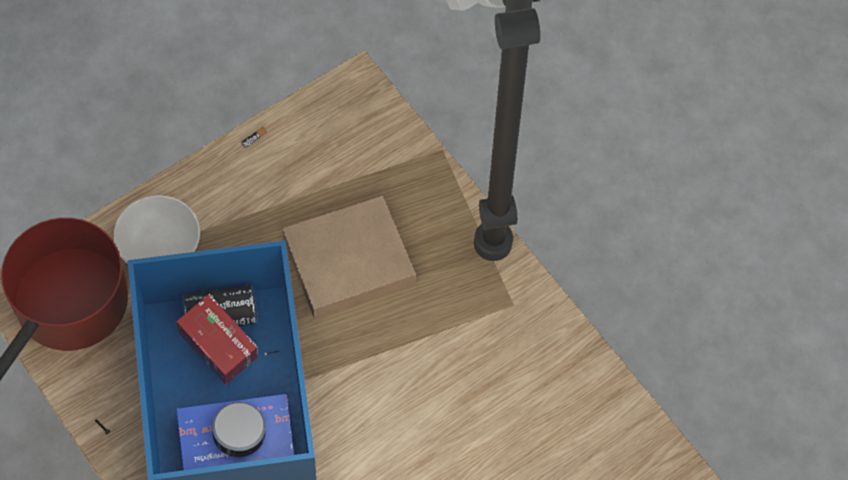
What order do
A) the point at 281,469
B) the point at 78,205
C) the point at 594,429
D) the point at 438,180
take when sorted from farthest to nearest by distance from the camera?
the point at 78,205 → the point at 438,180 → the point at 594,429 → the point at 281,469

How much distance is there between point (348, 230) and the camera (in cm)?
303.6

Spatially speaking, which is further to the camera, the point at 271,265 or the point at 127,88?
the point at 127,88

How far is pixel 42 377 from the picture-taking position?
2948 mm

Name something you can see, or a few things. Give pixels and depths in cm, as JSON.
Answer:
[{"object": "can", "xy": [239, 429], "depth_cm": 279.0}, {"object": "box", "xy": [349, 257], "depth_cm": 301.3}]

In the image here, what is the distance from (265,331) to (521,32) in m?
0.783

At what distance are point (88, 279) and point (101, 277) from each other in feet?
0.074

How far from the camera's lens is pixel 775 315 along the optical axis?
3.735 meters

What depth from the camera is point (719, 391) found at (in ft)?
11.989

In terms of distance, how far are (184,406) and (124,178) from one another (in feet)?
3.329

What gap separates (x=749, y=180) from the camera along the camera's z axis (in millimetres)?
3875

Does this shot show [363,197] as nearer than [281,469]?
No

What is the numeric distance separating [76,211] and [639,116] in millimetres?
1267

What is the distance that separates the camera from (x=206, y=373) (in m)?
2.957

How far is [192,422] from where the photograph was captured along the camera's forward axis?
9.297 ft

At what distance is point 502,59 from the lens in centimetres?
258.2

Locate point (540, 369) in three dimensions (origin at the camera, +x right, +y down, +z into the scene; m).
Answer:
(0.199, 0.222, 2.987)

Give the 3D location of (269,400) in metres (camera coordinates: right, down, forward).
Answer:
(-0.252, 0.262, 2.850)
